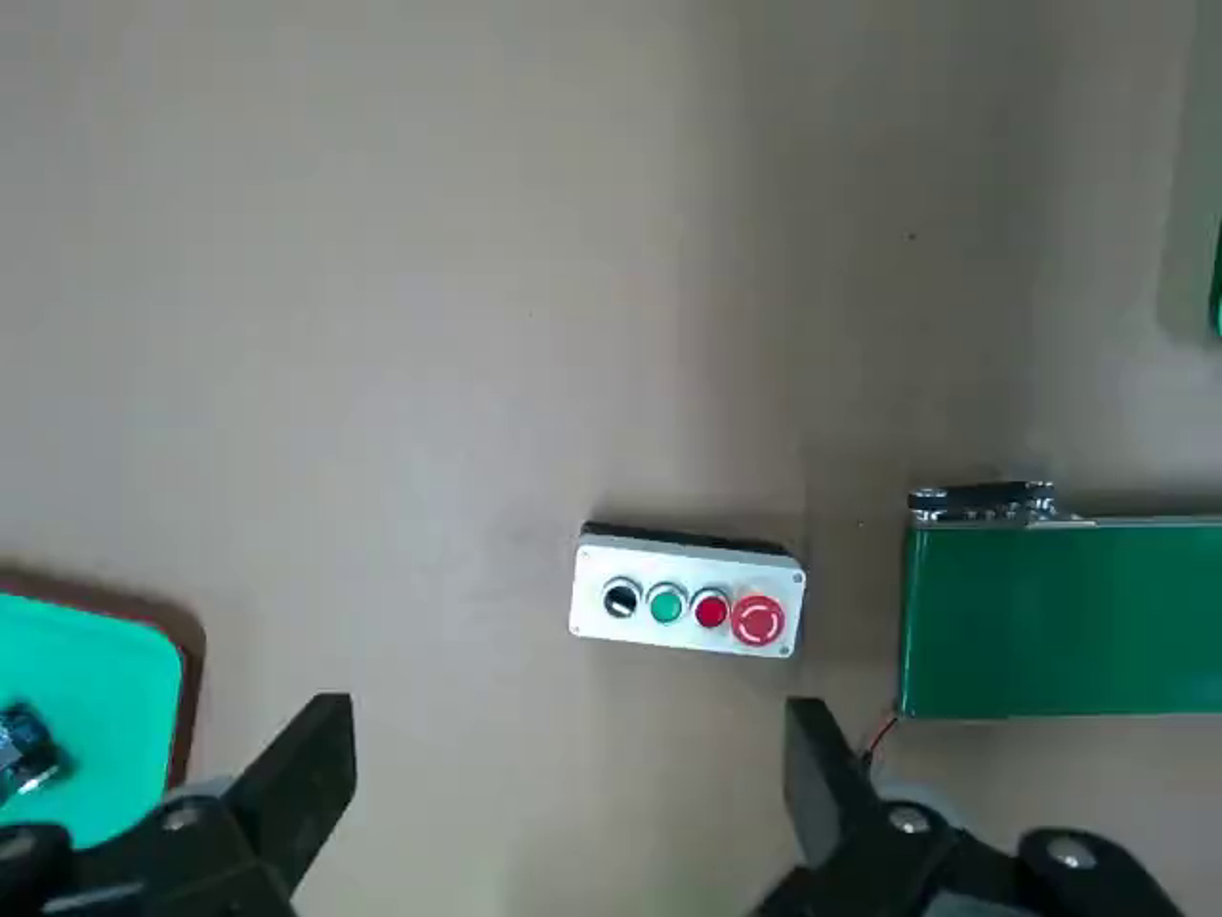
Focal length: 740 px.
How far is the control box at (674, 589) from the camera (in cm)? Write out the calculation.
Real span ≈ 17.1 cm
Edge pixels: (574, 577), (803, 605)
Span in the image = √((803 - 574)² + (605 - 577)²) = 231 px
Distance from the camera = focal length · real span / span in the image = 740 · 17.1 / 231 = 54.8 cm
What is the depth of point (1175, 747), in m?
0.650
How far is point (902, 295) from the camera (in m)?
0.575
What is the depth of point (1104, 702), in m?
0.571
